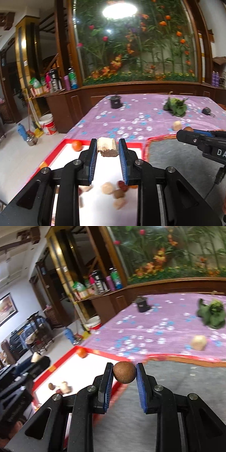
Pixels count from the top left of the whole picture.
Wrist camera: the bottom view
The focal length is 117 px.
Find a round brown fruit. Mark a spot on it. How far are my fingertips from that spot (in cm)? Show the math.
Where the fingertips would meet: pixel (124, 368), depth ≈ 12.9 cm
Round brown fruit: pixel (124, 372), depth ≈ 10.1 cm
Forward = object depth − fingertip depth = 10.1 − 12.9 = -2.8 cm
Right of the fingertips ≈ -0.1 cm
Down from the fingertips ≈ -0.4 cm
Straight-line distance = √(forward² + right² + down²) = √((-2.8)² + (-0.1)² + (-0.4)²) = 2.8 cm
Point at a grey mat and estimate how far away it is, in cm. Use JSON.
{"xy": [205, 395], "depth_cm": 15.3}
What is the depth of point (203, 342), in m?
0.23
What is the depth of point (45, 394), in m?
0.27
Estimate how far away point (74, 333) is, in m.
2.79
